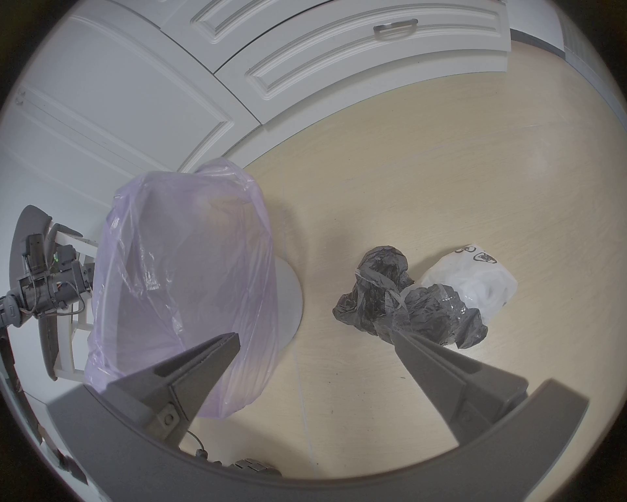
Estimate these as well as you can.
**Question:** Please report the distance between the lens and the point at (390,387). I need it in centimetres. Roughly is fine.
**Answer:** 17

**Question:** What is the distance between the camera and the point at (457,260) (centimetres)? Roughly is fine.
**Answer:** 14

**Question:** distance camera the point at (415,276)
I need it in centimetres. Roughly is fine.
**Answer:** 20

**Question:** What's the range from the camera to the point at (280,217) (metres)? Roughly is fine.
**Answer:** 0.35

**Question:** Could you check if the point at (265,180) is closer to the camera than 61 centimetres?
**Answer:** Yes.

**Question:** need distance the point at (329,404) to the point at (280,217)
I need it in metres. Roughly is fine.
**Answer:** 0.35

